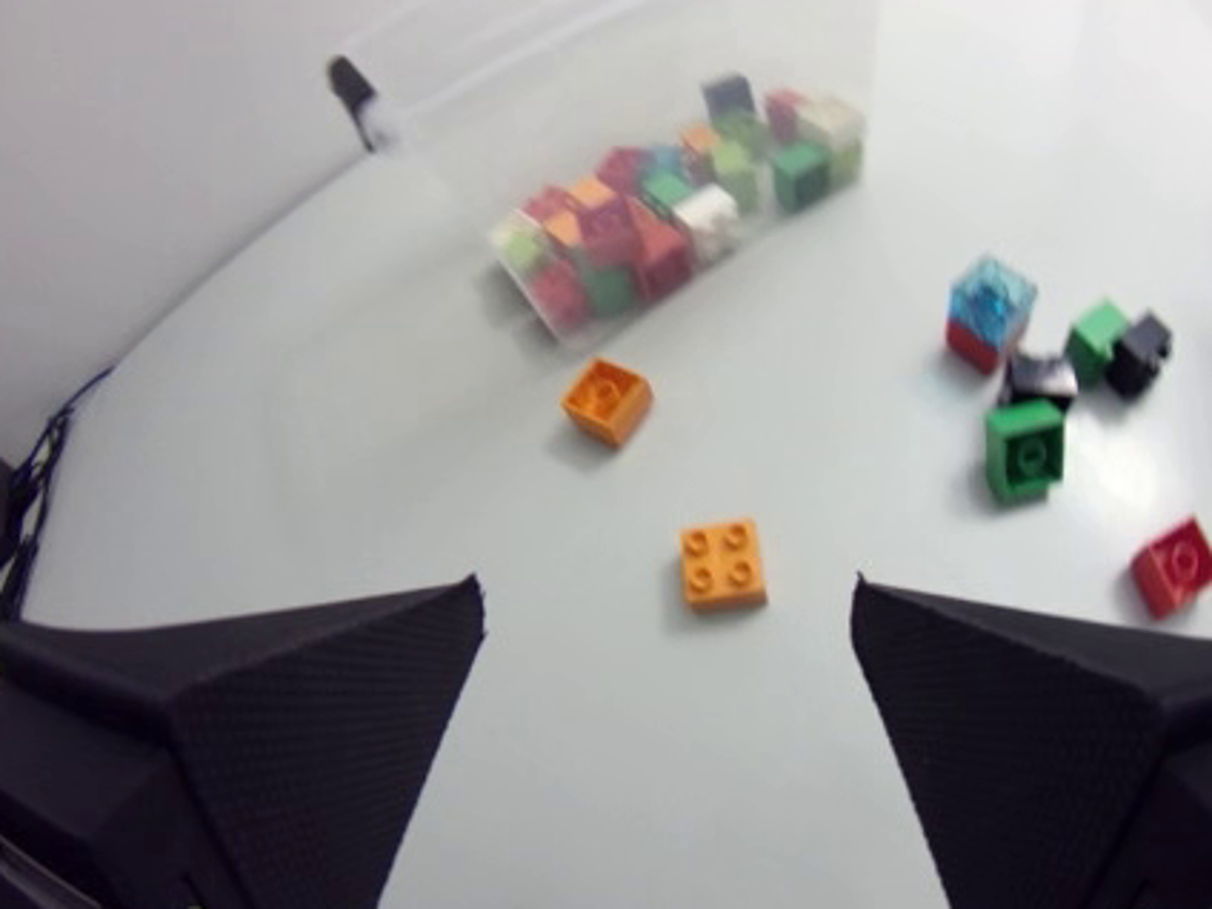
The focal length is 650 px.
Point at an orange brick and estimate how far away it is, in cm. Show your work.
Pixel: (721, 567)
Edges: (716, 524), (725, 609)
Size in pixels = sqrt((725 - 716)^2 + (609 - 524)^2) = 85 px
Actual size ≈ 3.5 cm
Depth = focal length * actual size / size in pixels = 650 * 3.5 / 85 = 26.8 cm
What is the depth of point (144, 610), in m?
0.342
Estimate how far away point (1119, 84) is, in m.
0.397
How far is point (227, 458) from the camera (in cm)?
39.7
